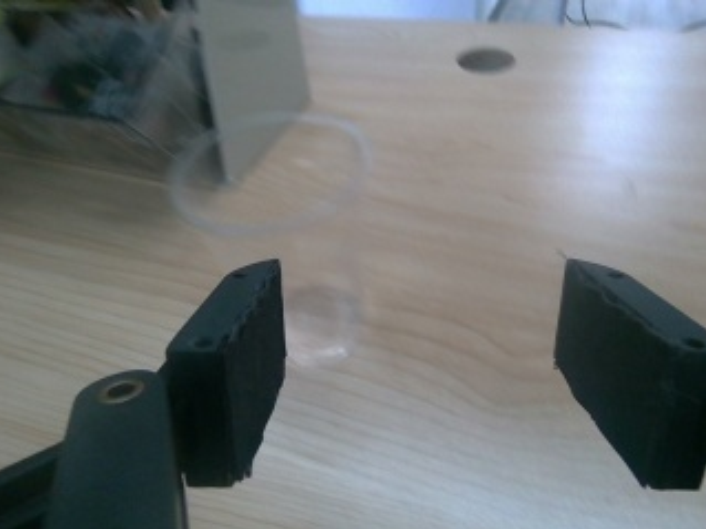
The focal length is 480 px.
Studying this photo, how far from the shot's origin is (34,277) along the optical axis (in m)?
0.287

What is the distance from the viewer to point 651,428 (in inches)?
2.70

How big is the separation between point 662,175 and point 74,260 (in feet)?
1.177

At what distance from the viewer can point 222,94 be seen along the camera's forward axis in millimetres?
294

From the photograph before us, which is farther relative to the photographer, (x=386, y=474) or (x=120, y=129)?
(x=120, y=129)

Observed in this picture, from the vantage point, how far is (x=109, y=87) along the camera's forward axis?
0.974 feet

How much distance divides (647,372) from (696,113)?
1.128ft

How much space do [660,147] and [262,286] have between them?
1.035 ft

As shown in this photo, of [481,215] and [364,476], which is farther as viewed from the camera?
[481,215]

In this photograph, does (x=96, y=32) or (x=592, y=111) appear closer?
(x=96, y=32)

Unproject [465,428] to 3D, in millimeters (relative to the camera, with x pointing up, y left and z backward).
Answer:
(-67, -47, -195)

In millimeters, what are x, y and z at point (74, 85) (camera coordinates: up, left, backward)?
(110, 171, -304)

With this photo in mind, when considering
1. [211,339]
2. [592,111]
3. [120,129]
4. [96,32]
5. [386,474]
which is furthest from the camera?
[592,111]

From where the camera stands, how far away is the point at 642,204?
0.268 m

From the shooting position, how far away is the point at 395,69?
0.419 m

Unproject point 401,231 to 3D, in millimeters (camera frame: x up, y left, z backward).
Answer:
(19, -29, -277)

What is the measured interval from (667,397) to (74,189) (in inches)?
14.76

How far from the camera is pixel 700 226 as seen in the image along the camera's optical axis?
252mm

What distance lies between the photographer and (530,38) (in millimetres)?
434

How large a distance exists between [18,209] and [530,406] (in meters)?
0.345

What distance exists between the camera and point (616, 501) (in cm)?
17.0

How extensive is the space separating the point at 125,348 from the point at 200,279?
0.051 meters

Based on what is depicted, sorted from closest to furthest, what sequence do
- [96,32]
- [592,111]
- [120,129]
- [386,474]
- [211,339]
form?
[211,339], [386,474], [120,129], [96,32], [592,111]
